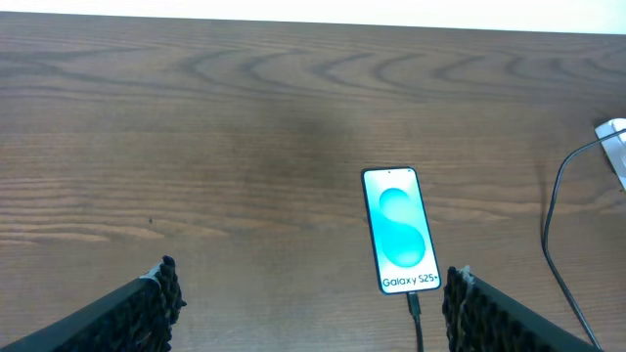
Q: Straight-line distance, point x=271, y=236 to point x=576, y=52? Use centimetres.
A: 64.3
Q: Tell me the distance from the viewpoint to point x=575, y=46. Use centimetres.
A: 58.5
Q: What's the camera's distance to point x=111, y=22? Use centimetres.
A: 48.1
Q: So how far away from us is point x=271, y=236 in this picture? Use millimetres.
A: 384
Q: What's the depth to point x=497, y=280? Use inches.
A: 15.5
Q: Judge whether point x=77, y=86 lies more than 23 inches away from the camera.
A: No.
